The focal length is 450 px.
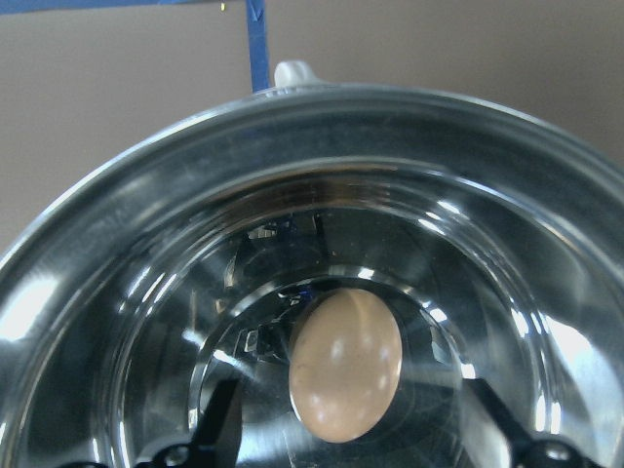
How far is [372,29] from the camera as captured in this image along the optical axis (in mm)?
249

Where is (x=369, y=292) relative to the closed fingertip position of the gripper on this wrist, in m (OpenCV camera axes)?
(0.013, -0.031, 0.049)

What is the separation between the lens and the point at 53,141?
239 millimetres

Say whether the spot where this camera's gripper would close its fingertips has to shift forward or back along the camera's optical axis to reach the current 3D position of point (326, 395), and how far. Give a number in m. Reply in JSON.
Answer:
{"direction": "forward", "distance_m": 0.019}

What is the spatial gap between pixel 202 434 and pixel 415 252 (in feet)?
0.392

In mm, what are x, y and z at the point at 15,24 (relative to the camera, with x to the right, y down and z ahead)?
(-159, -110, 237)

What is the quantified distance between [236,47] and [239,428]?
191 mm

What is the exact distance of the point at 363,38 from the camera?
0.249m

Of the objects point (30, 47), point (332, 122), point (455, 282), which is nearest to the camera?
point (332, 122)

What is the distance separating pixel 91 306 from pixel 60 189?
0.123 metres

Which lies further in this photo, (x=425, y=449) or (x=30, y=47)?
(x=30, y=47)

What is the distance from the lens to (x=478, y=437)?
0.139 m

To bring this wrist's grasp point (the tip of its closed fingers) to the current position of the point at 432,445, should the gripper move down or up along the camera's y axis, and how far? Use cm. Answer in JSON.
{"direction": "down", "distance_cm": 4.1}

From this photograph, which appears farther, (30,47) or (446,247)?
(30,47)

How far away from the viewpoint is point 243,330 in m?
0.207

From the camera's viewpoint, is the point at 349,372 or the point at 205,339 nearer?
the point at 349,372

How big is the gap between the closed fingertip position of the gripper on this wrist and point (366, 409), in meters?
0.024

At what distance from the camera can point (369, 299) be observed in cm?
18.9

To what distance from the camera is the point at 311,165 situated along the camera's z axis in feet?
0.433

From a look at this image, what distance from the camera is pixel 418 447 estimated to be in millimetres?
212

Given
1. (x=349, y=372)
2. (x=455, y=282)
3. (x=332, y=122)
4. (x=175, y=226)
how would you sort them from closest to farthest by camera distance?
(x=332, y=122), (x=175, y=226), (x=349, y=372), (x=455, y=282)

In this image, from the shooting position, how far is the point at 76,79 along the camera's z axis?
23.9 cm

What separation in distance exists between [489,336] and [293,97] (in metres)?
0.143

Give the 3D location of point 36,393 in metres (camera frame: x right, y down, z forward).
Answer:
(-0.083, 0.048, 0.133)

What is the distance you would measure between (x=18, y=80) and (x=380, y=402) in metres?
0.243

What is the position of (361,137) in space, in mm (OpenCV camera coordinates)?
(13, -27, 126)

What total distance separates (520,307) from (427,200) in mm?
63
